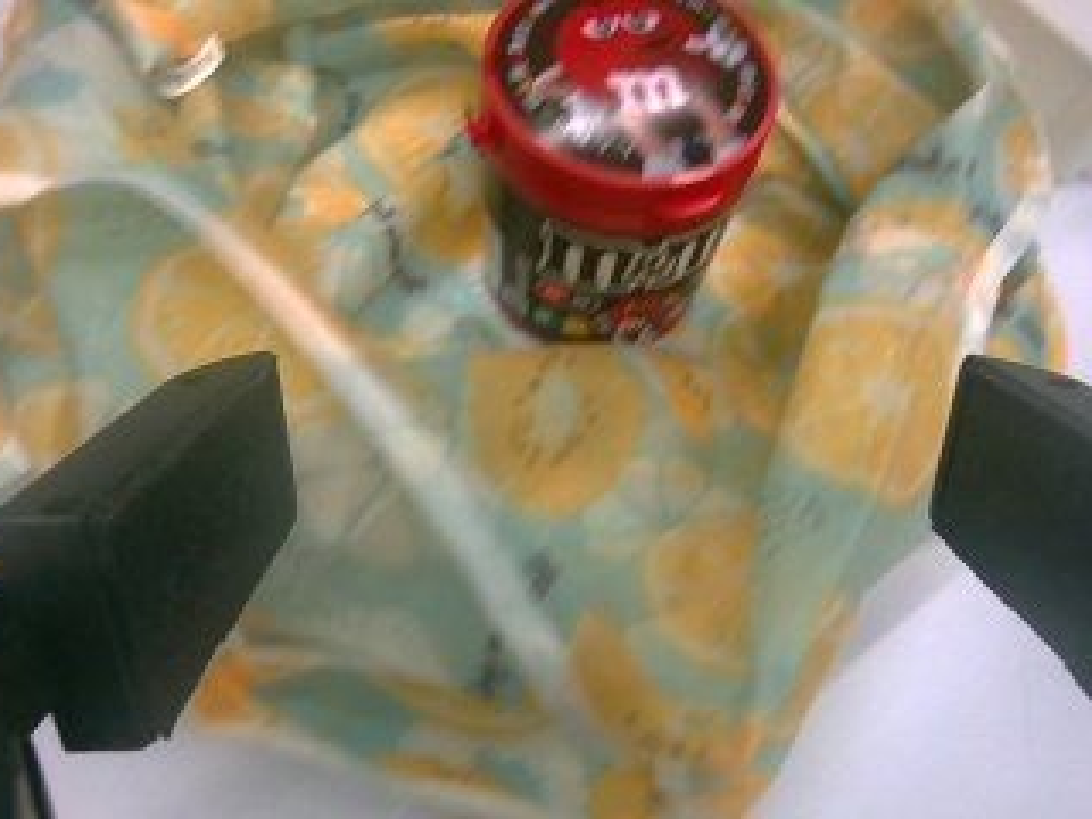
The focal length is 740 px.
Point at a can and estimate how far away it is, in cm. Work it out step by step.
Location: (619, 168)
Edges: (493, 170), (752, 170)
Span in pixels = 752 - 493 = 259 px
Real span: about 5.5 cm
Distance from the camera = focal length * real span / span in pixels = 740 * 5.5 / 259 = 15.7 cm
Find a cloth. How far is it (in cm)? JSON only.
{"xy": [554, 445], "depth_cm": 17.2}
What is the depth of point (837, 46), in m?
0.21
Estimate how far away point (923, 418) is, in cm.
15.9
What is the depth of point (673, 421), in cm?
18.6
